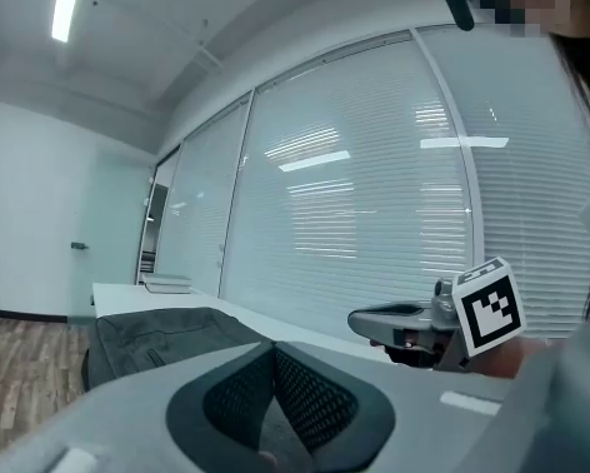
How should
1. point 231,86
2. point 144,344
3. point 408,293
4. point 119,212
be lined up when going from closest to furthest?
point 144,344 < point 408,293 < point 231,86 < point 119,212

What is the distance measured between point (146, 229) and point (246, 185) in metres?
2.262

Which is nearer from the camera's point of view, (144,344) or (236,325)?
(144,344)

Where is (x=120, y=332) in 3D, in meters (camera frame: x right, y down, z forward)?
(-0.286, 0.156, 0.212)

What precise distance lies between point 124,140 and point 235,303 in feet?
9.913

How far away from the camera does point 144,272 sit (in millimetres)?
2261

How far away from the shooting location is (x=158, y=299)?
688 millimetres

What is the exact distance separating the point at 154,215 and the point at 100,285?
85.47 inches

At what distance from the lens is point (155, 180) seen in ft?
7.927

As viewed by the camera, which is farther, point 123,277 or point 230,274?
point 123,277

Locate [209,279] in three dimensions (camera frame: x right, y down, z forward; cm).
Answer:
(-52.6, 26.4, 106.6)

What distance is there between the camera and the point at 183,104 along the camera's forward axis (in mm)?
2329

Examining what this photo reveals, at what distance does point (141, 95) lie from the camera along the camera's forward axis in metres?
2.110

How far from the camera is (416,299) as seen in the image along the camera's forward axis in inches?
20.81

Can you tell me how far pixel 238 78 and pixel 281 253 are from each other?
177.5 cm

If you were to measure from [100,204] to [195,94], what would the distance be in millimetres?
2002

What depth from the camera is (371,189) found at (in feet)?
2.238

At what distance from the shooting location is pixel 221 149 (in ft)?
4.383

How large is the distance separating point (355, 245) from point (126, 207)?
118.10 inches

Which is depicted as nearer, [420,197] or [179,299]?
[420,197]

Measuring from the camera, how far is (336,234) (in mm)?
721

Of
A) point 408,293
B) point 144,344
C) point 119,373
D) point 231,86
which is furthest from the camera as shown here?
point 231,86

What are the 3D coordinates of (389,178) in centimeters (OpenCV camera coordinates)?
(34.6, -21.4, 65.5)
